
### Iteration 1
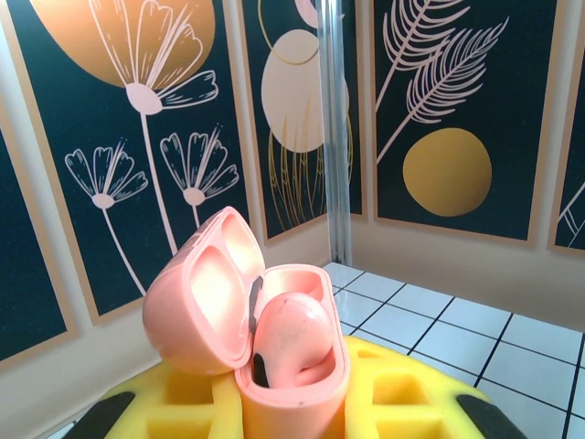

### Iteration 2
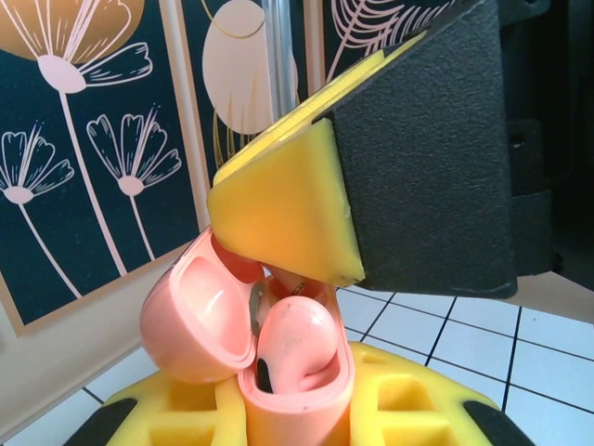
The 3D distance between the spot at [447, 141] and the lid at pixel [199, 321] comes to 5.9 cm.
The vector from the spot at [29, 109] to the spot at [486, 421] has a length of 54.6 cm.
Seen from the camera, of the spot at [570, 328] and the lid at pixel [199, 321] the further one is the spot at [570, 328].
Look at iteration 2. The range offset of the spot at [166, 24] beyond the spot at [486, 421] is 50.5 cm.
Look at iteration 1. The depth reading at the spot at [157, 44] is 53.2 cm.
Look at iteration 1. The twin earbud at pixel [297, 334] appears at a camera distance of 7.4 cm.
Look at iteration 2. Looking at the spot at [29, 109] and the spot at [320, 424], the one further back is the spot at [29, 109].
